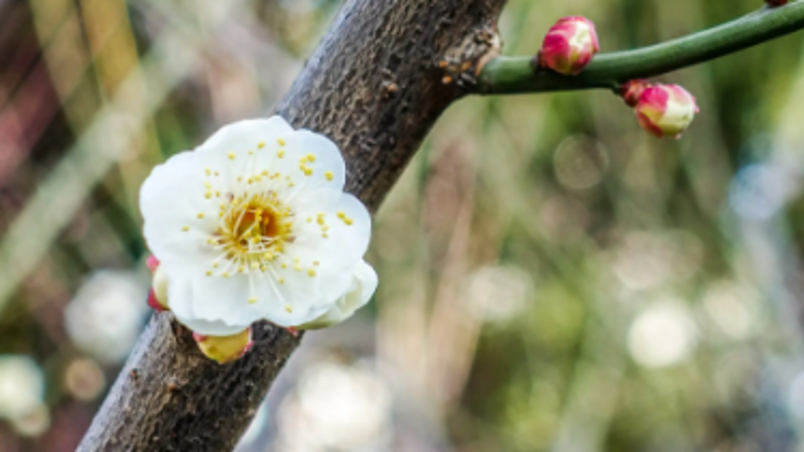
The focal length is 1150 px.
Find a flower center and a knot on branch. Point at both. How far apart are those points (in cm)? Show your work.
Flower center: pixel (254, 232), depth ~ 12.8 cm
Knot on branch: pixel (470, 56), depth ~ 11.0 cm
Difference across the image ~ 3.1 cm
Depth difference = 12.8 - 11.0 = 1.8 cm
Total distance = sqrt(difference across the image**2 + depth difference**2) = sqrt(3.1**2 + 1.8**2) = 3.6 cm
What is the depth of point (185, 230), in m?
0.118
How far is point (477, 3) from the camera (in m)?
0.112
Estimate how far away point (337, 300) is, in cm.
11.2
